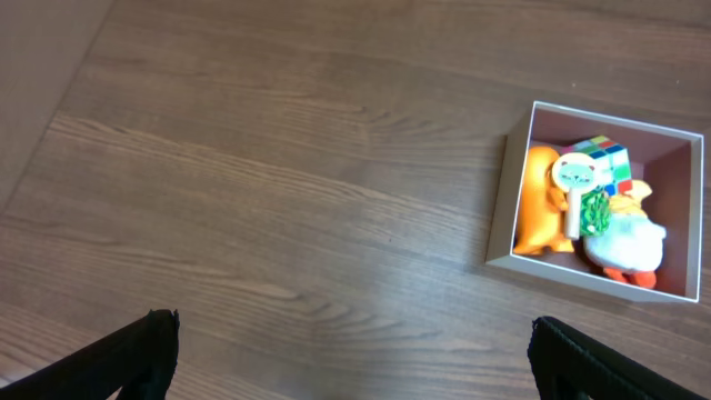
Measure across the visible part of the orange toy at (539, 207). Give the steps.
Real size: about 12.6 cm
Edge pixels: (534, 147), (543, 249)
Size in pixels = sqrt((543 - 534)^2 + (249 - 147)^2) = 102 px
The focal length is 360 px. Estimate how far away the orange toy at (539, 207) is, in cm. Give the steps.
Distance from the camera = focal length * real size / size in pixels = 360 * 12.6 / 102 = 44.5 cm
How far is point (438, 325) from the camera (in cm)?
45.4
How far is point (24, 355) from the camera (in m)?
0.465
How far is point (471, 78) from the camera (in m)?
0.542
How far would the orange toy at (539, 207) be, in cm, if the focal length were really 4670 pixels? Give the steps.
Distance from the camera = focal length * real size / size in pixels = 4670 * 12.6 / 102 = 576.9 cm
